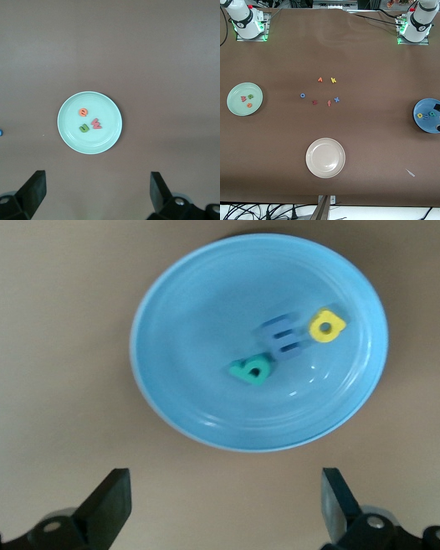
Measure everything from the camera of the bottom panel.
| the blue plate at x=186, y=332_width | 19.3 centimeters. |
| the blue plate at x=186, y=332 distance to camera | 25.8 centimeters. |
